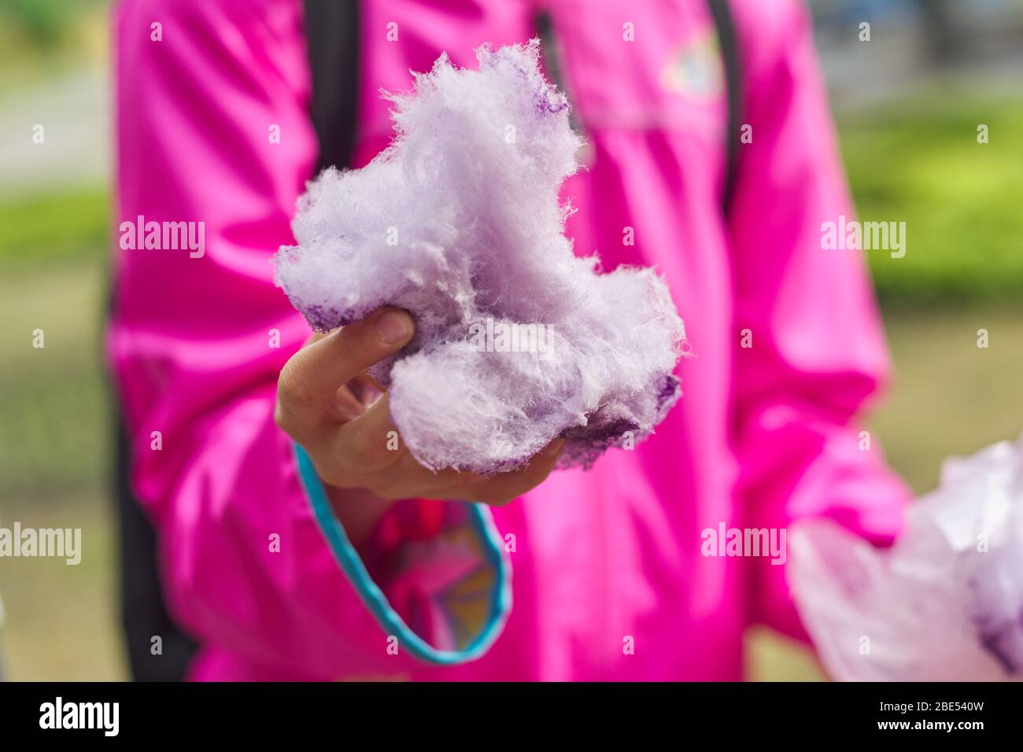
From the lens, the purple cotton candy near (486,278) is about 53.3 cm away.
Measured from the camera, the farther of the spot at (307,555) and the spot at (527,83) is the spot at (307,555).
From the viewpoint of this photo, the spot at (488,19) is 79.5 cm away.
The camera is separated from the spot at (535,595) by 79.1 cm.
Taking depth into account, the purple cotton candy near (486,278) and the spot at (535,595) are 29.7 cm apart.
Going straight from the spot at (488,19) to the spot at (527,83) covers 29.0 cm.
